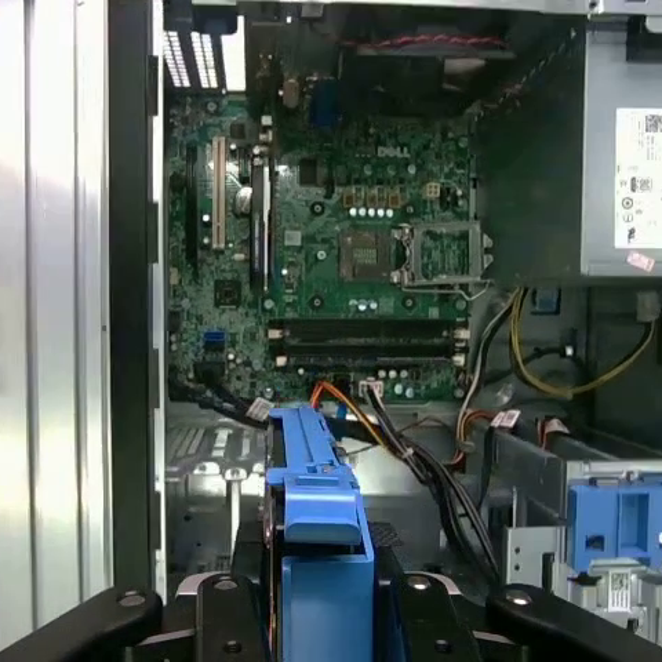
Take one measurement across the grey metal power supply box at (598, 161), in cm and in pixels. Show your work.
Actual size ≈ 13.7 cm
Edges: (598, 29), (598, 276)
Size in the image = 276 - 29 = 247 px
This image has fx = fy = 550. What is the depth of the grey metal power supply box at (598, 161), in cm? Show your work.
Depth = focal length × actual size / size in the image = 550 × 13.7 / 247 = 30.5 cm
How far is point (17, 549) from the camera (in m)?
0.458
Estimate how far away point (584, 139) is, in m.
0.304
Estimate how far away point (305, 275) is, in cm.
44.0
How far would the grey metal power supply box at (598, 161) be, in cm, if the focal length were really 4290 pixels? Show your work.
Depth = focal length × actual size / size in the image = 4290 × 13.7 / 247 = 237.9 cm
